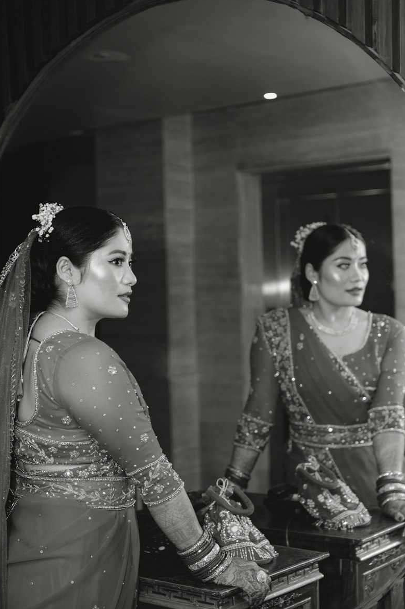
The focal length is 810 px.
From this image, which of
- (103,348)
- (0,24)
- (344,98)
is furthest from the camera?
(0,24)

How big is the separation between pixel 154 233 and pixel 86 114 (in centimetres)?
44

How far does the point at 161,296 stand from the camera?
2479 millimetres

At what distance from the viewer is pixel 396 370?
2091 mm

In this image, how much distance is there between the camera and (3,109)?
8.86 feet

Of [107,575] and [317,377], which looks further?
[317,377]

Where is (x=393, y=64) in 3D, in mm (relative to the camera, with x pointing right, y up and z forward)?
(454, 570, 1954)

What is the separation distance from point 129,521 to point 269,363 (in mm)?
680

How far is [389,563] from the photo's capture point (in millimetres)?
2046

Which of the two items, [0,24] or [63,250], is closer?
[63,250]

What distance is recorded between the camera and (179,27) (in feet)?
7.63

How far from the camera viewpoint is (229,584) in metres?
1.75

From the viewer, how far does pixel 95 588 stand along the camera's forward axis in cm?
181

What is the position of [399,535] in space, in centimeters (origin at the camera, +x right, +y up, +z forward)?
(51, -60, 207)

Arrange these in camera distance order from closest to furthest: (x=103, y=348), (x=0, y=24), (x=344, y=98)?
1. (x=103, y=348)
2. (x=344, y=98)
3. (x=0, y=24)

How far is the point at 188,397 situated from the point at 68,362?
70 centimetres

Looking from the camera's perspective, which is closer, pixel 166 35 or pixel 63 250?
pixel 63 250

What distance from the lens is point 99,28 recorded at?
2.46 m

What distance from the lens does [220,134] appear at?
7.75 ft

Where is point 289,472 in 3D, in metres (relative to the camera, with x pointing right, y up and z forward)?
(0.25, -0.49, 2.33)

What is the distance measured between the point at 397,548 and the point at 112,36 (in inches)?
65.7

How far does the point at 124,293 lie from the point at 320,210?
60 centimetres

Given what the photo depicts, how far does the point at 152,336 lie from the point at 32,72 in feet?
3.11
